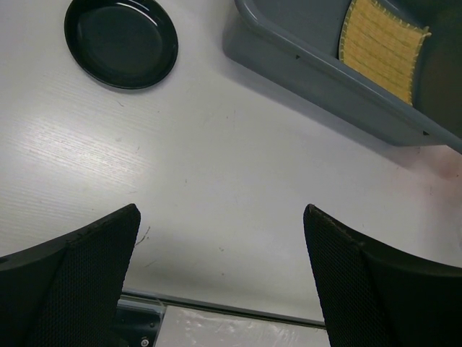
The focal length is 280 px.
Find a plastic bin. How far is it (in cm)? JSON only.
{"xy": [286, 40], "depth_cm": 34.2}
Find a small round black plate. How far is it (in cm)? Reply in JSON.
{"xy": [123, 41], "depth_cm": 39.8}
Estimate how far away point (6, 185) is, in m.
0.343
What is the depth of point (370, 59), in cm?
58.6
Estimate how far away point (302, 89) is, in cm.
47.8
